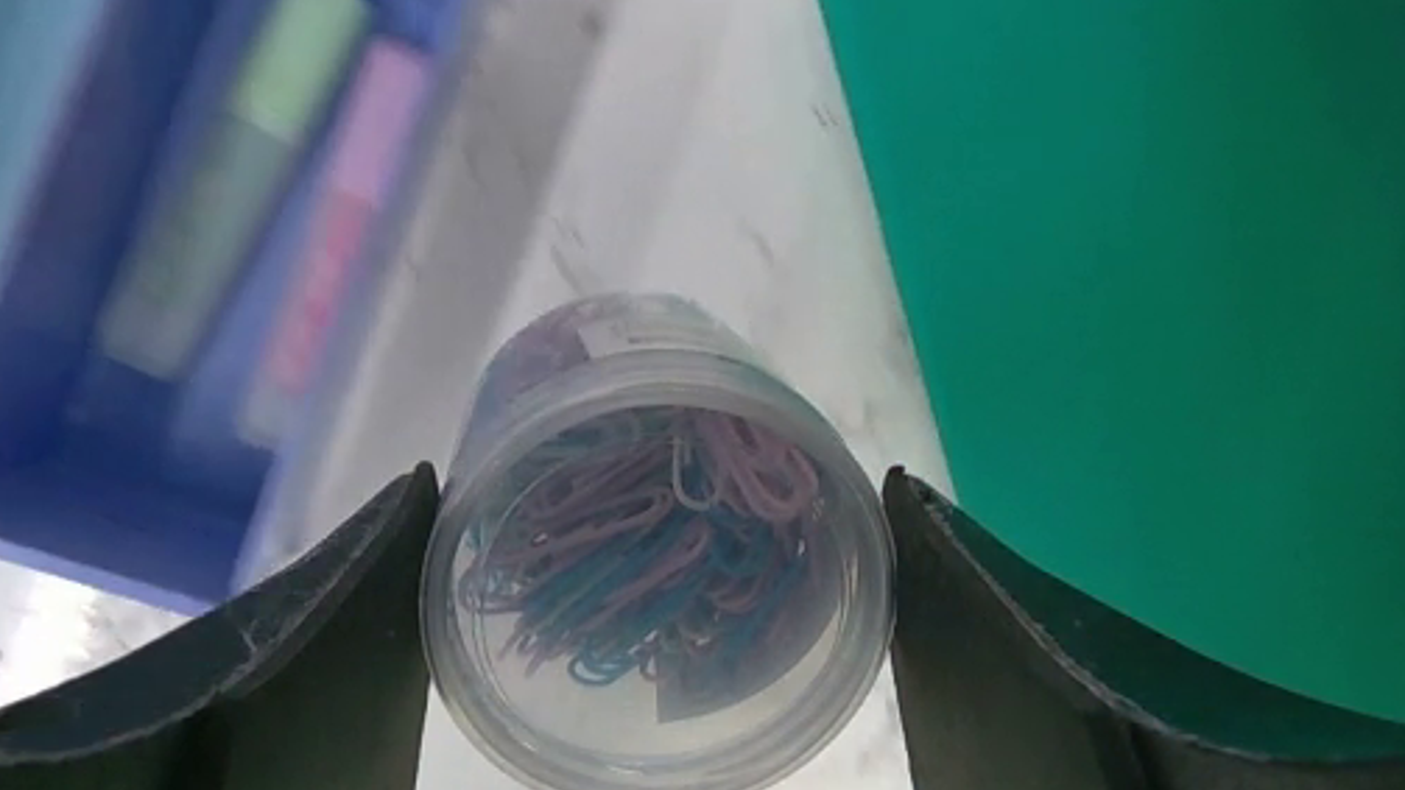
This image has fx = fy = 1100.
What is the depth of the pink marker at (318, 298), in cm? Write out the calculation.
True span ≈ 11.4 cm
Opposite edges: (270, 445), (403, 45)
Apparent span = √((403 − 270)² + (445 − 45)²) = 422 px
Depth = focal length × true span ÷ apparent span = 1100 × 11.4 ÷ 422 = 29.7 cm
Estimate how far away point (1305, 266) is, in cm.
29.8
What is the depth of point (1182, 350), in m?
0.297
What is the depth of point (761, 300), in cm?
32.5
